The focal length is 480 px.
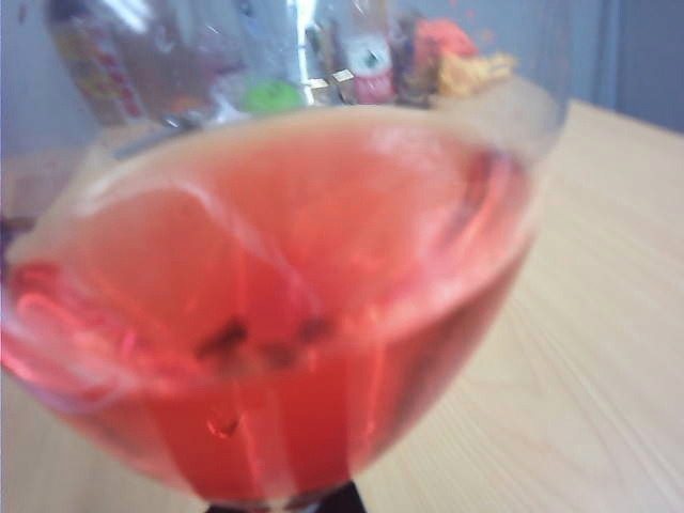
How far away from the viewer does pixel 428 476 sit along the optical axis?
291mm

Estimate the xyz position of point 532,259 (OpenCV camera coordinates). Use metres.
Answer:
(0.171, 0.004, 0.452)

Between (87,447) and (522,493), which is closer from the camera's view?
(522,493)

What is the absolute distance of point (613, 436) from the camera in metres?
0.289

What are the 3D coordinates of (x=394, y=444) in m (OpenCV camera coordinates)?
(0.031, 0.126, 0.326)

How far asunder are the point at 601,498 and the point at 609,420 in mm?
54

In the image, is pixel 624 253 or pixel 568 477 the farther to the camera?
pixel 624 253

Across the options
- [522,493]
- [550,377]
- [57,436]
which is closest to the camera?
[522,493]

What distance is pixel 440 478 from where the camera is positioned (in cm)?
28.8

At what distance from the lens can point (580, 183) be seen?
55.5 cm

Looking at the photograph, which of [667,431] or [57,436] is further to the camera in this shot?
[57,436]

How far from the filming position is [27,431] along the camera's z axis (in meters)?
0.383

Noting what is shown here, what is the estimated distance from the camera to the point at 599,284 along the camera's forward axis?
15.97 inches

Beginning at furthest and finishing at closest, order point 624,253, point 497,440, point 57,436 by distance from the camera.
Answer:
1. point 624,253
2. point 57,436
3. point 497,440

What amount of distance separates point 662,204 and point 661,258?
0.098 metres

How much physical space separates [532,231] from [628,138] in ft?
0.870

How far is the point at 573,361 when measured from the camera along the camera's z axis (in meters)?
0.343

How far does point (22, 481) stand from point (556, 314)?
1.350ft

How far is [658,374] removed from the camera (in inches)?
12.59

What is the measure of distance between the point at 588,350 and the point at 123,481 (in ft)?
1.092

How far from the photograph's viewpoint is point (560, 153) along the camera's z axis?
0.632 meters

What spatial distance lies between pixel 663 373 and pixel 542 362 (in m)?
0.074

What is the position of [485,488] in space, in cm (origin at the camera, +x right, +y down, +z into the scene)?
(7.8, 13.3, 27.7)
